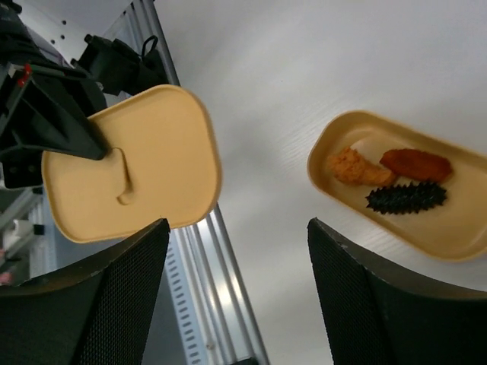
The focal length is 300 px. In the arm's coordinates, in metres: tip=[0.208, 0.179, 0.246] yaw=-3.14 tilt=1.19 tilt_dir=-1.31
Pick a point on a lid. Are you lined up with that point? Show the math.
Lid: at (161, 169)
Going straight down, the gripper lands at: (348, 244)
Error right in the image ≈ -0.079 m
Error up in the image ≈ 0.046 m
Image right, in the arm's axes = (cos(yaw), sin(yaw)) = (cos(-3.14), sin(-3.14)) = (-1.000, -0.002)
Image up, in the arm's axes = (-sin(yaw), cos(yaw)) = (0.002, -1.000)
Move = error right * image right + error up * image up = -0.079 * (-1.000, -0.002) + 0.046 * (0.002, -1.000) = (0.079, -0.046) m
Goal = tip + move = (0.208, 0.179) + (0.079, -0.046) = (0.287, 0.133) m
Distance to move = sqrt(0.079^2 + (-0.046)^2) = 0.091 m
Lined up (within 0.02 m)? 0.091 >= 0.02, so no
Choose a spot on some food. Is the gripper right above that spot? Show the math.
Food: at (413, 163)
Going straight down, the gripper lands at: (348, 244)
Error right in the image ≈ 0.077 m
Error up in the image ≈ 0.079 m
Image right, in the arm's axes = (cos(yaw), sin(yaw)) = (cos(-3.14), sin(-3.14)) = (-1.000, -0.002)
Image up, in the arm's axes = (-sin(yaw), cos(yaw)) = (0.002, -1.000)
Move = error right * image right + error up * image up = 0.077 * (-1.000, -0.002) + 0.079 * (0.002, -1.000) = (-0.077, -0.079) m
Goal = tip + move = (0.208, 0.179) + (-0.077, -0.079) = (0.131, 0.100) m
Distance to move = sqrt((-0.077)^2 + (-0.079)^2) = 0.110 m
Lined up (within 0.02 m)? 0.110 >= 0.02, so no
